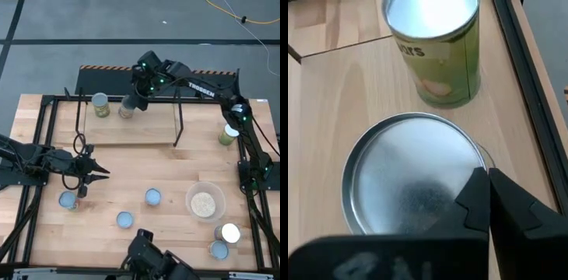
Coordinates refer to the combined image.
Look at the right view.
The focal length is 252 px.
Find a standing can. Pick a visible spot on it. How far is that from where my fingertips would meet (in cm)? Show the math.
Where the fingertips would meet: pixel (489, 182), depth ≈ 10.9 cm
Standing can: pixel (435, 48), depth ≈ 17.3 cm
Forward = object depth - fingertip depth = 17.3 - 10.9 = 6.4 cm
Right of the fingertips ≈ -3.1 cm
Down from the fingertips ≈ -8.1 cm
Total distance = √(forward² + right² + down²) = √(6.4² + (-3.1)² + (-8.1)²) = 10.8 cm
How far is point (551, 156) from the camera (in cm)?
25.2
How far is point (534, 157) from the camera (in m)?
0.26
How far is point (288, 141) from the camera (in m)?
0.30
